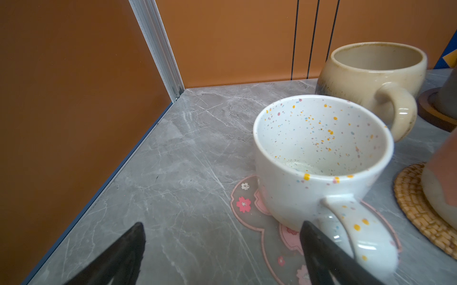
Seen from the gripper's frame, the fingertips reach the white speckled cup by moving 10.4 centimeters to the right, 1.1 centimeters up and 8.4 centimeters forward.
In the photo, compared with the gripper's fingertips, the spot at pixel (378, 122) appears higher.
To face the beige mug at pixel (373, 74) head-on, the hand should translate 15.3 centimeters to the right and 7.0 centimeters up.
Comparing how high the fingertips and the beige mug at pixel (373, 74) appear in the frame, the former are lower.
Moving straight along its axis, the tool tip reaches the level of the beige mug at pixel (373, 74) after 11.1 centimeters.
